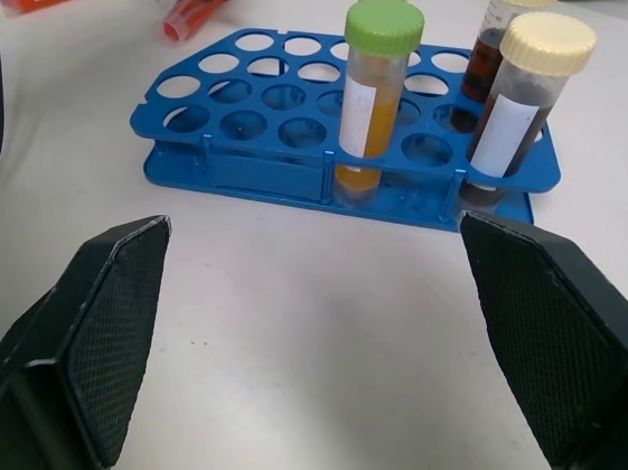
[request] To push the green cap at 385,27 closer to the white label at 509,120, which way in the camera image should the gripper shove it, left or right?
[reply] Right.
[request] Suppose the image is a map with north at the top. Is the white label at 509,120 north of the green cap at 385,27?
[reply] No.
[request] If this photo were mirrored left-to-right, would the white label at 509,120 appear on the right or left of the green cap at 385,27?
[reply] Left.
